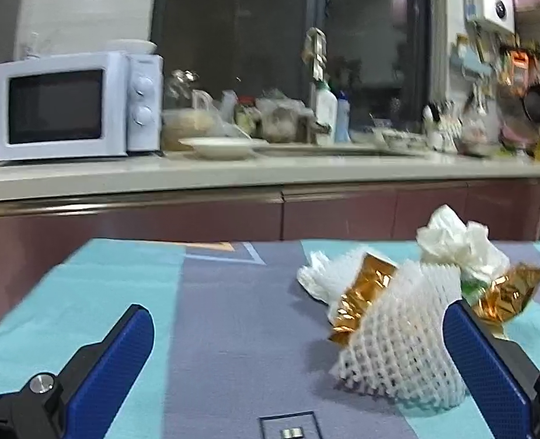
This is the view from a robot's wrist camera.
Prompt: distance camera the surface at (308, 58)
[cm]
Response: 111.1 centimeters

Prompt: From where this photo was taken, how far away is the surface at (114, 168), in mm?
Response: 697 millimeters

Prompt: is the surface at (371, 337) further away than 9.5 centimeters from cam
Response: yes

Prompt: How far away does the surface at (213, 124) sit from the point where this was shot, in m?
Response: 1.122 meters

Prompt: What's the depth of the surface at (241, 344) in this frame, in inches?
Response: 11.4 inches

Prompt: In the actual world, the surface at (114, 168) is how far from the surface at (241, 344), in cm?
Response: 54.9 centimeters

